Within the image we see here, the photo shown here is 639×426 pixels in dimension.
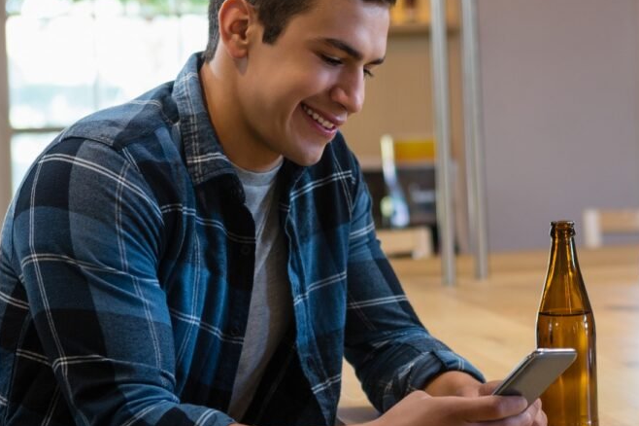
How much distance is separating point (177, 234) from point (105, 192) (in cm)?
10

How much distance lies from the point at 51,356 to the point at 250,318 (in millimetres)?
285

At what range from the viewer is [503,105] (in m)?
5.30

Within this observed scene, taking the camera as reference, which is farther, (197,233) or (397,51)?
(397,51)

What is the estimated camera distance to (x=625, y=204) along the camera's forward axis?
537 centimetres

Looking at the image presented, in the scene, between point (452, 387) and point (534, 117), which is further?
point (534, 117)

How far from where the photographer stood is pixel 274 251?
1.42m

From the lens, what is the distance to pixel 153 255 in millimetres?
1222

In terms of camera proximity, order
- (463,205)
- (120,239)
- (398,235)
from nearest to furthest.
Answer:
(120,239), (398,235), (463,205)

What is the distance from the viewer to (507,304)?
7.01ft

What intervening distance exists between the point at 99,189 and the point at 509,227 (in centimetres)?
426

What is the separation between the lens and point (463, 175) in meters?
4.95

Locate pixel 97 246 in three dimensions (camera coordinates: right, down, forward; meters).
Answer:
(-0.20, 0.03, 1.16)

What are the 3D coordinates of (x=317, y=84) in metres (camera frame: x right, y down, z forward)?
(0.00, -0.13, 1.29)

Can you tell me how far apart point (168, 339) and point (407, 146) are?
12.7ft

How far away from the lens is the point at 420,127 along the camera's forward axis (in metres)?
5.12

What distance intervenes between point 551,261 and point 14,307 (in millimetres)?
525

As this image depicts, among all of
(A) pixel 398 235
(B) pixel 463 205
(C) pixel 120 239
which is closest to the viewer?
(C) pixel 120 239

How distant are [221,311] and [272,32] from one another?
288 millimetres

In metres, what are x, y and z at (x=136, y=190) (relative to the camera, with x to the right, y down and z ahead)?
(-0.17, -0.02, 1.21)

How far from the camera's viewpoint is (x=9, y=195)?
5.17 metres

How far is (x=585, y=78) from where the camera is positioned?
534cm

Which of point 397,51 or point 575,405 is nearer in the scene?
point 575,405
